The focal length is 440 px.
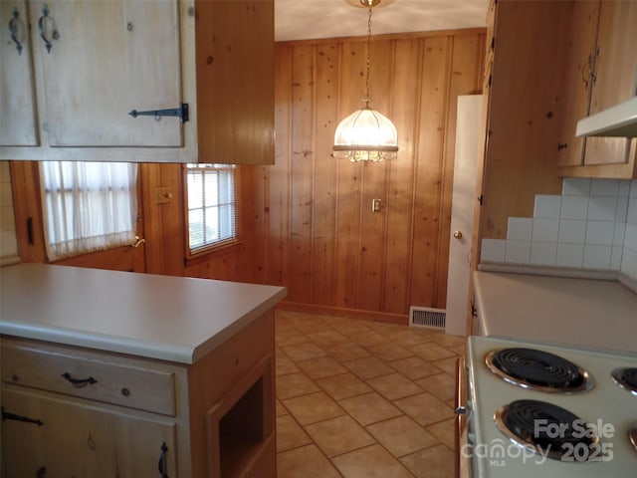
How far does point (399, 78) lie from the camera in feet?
12.9

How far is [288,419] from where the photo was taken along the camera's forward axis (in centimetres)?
264

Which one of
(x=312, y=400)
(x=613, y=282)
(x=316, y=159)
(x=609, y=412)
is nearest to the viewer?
(x=609, y=412)

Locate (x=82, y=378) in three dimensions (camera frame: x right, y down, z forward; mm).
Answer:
(-758, 448, 1400)

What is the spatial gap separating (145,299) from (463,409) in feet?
3.93

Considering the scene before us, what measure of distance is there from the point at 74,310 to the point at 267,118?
1.00 m

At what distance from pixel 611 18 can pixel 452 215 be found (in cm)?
239

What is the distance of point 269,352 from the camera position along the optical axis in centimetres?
178

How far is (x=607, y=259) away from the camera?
2262 mm

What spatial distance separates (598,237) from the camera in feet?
7.42

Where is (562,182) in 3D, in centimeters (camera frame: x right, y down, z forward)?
(127, -29, 227)

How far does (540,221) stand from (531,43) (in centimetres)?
91

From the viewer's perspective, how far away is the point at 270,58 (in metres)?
1.71

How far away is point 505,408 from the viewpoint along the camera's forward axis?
1046 millimetres

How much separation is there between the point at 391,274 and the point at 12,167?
310cm

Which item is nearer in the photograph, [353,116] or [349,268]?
[353,116]

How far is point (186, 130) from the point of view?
1.40 meters

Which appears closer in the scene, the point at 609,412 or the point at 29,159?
the point at 609,412

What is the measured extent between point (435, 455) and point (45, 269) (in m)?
2.19

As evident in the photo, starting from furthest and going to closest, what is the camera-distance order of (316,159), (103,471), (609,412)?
(316,159)
(103,471)
(609,412)

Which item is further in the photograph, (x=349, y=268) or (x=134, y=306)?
(x=349, y=268)

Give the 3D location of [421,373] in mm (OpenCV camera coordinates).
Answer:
(764, 1001, 3240)

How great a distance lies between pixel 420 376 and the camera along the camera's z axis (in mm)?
3193
